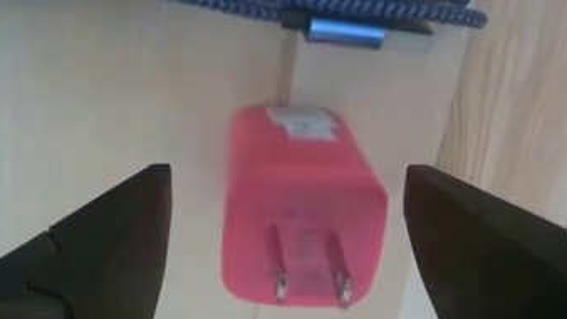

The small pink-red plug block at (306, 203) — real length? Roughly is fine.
about 2 inches
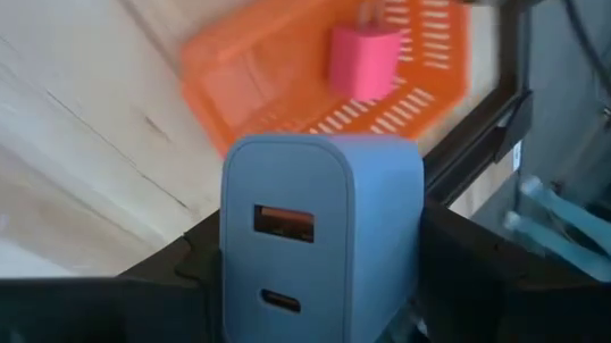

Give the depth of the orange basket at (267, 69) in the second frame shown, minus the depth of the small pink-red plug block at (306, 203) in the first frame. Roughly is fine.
4 inches
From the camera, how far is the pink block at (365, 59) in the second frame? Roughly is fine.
about 8 inches
